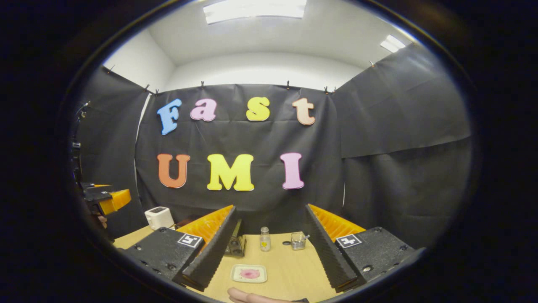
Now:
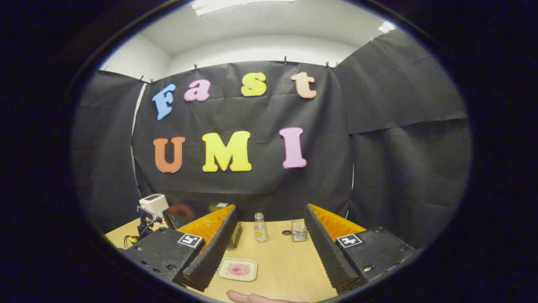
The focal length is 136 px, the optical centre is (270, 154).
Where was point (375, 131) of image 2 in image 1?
[364, 156]
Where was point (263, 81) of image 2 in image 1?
[267, 106]
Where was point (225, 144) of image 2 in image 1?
[230, 166]
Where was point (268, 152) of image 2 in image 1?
[269, 174]
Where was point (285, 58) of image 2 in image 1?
[288, 82]
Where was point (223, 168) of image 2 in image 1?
[227, 187]
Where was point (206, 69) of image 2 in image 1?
[212, 88]
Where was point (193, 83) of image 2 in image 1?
[199, 101]
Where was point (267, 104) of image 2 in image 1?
[270, 129]
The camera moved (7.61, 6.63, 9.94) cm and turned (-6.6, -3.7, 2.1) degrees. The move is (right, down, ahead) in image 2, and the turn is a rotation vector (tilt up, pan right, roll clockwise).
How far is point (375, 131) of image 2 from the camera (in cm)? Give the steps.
Same point in image 1: (364, 156)
Lens distortion: too large to triangulate
Depth by eye ≈ 65.4 cm
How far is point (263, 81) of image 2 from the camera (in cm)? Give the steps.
Same point in image 1: (267, 106)
Lens distortion: too large to triangulate
Depth by eye ≈ 91.8 cm
